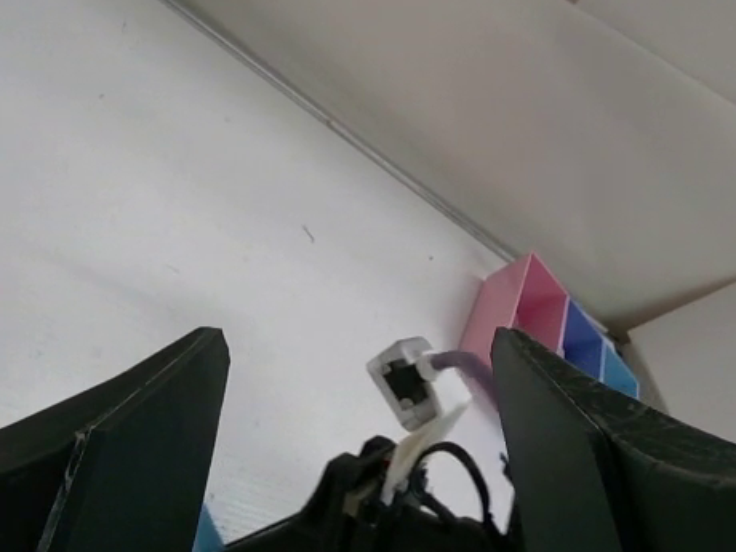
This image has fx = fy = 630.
Where along the depth axis is the surface at (664, 68), counting from the camera (mm)?
approximately 659 millimeters
How far is the surface at (727, 135) from where the picture was taken (mm)?
approximately 722 millimeters
Which is more close to camera, the surface at (266, 501) or the surface at (117, 90)?
the surface at (266, 501)
Is the surface at (706, 378) at a shallower depth than the surface at (236, 325)?
no
Distance of the surface at (602, 519) from the lens (mm)?
approximately 75 millimeters
Judging from the image, how far is the surface at (727, 135) from the surface at (706, 378) (mm)?
approximately 360 millimeters
